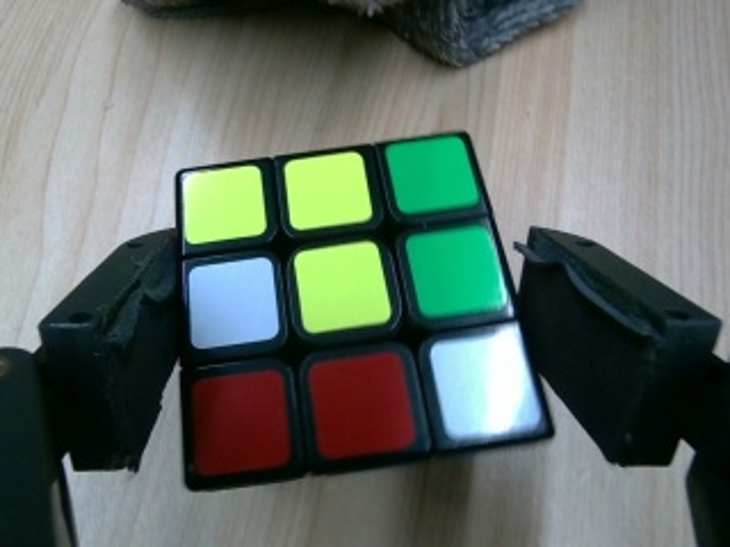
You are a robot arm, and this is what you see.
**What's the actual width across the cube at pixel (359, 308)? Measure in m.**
Probably around 0.06 m.

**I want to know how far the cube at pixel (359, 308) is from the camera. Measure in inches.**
About 3 in from the camera.

